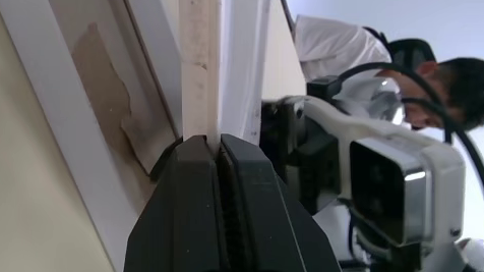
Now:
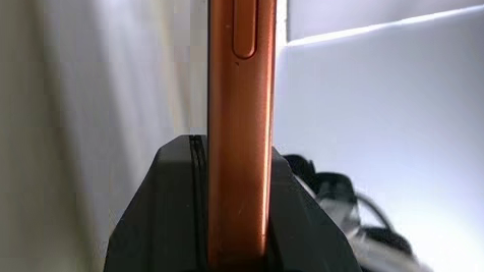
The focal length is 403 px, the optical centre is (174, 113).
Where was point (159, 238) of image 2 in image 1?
on the gripper
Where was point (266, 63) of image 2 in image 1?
moved
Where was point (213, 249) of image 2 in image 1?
on the gripper
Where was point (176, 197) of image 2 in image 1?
on the gripper
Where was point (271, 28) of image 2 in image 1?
moved
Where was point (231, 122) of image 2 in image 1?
moved
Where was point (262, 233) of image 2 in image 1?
on the gripper
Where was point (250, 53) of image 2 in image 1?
moved
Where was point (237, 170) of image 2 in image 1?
moved
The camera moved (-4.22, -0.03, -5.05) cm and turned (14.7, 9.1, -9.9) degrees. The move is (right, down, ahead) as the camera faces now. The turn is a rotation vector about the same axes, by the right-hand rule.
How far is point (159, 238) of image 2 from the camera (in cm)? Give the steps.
Match in image 1: it moves with the camera, so can't triangulate
Estimated depth ≈ 6.1 cm
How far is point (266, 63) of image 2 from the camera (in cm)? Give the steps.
Match in image 1: it moved, so can't triangulate
Estimated depth ≈ 5.9 cm
